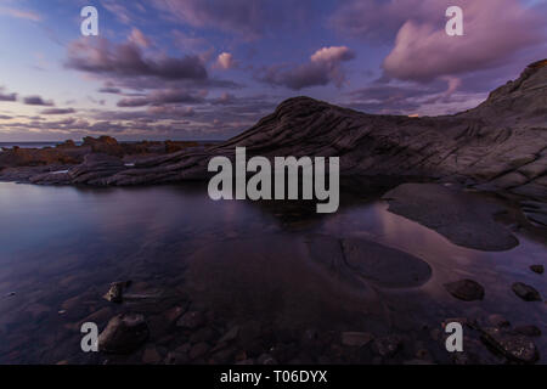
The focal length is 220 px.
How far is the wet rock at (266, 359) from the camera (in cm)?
308.8
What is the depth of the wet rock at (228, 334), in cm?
353.1
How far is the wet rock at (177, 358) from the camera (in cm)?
312.8
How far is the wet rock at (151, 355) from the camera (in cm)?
313.1
